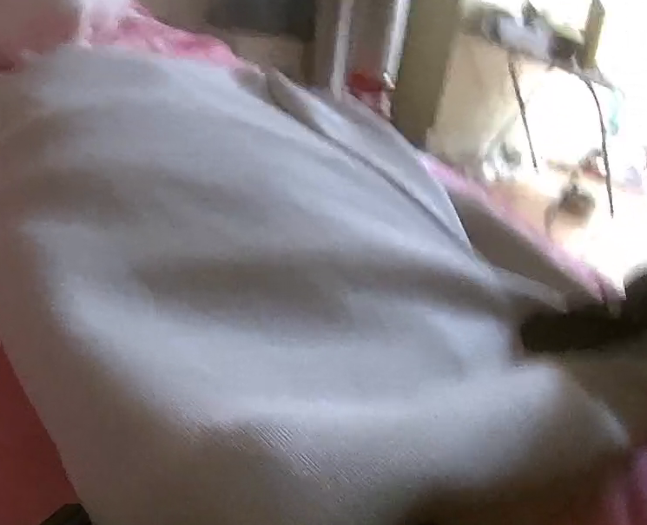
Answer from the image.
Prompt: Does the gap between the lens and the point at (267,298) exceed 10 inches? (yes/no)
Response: No

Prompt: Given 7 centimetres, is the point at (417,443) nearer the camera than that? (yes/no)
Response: No

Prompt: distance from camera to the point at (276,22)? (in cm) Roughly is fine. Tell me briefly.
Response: The estimated depth of the point at (276,22) from the camera is 180 centimetres.

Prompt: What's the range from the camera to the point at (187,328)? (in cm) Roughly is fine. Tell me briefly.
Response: In camera coordinates, the point at (187,328) has a depth of 16 centimetres.

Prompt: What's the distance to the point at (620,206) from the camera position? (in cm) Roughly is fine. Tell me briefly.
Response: The point at (620,206) is at a depth of 224 centimetres.

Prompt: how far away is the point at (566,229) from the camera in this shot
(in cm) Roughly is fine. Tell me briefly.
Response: The point at (566,229) appears at a camera distance of 195 centimetres.

